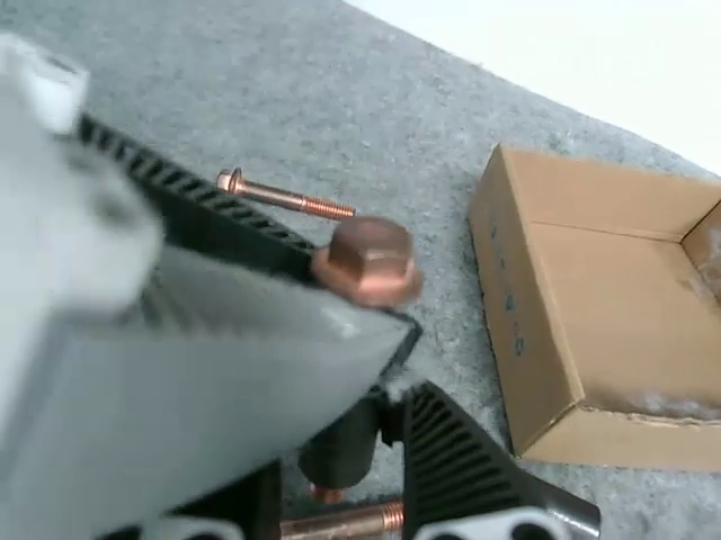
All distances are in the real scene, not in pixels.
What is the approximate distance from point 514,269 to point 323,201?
0.370 feet

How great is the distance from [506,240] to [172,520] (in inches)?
7.75

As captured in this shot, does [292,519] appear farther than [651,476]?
No

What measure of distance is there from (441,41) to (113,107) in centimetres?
28.9

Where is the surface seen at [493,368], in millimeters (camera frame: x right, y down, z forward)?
(56, 46, 236)

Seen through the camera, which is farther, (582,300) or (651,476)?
(582,300)

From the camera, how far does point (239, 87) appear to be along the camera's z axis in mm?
358

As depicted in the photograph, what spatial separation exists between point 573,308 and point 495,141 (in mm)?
158

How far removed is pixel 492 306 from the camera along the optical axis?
0.24 metres

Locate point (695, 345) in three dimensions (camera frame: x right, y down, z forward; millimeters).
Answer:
(170, 40, 270)

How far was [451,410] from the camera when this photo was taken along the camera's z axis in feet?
0.34

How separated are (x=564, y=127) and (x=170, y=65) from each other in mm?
303

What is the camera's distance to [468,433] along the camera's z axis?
96mm

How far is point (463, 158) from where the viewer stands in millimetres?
354

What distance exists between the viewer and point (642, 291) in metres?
0.29

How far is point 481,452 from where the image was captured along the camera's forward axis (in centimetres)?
9.1

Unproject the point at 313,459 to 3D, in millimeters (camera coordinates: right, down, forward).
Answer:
(-14, 44, 118)

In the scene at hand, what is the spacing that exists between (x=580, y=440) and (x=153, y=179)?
0.558 feet

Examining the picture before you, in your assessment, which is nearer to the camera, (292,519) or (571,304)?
(292,519)

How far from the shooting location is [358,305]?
79mm

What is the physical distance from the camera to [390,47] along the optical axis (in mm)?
452

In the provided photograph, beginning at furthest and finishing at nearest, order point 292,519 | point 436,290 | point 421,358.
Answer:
point 436,290, point 421,358, point 292,519

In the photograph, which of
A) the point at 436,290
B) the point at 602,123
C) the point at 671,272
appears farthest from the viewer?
the point at 602,123
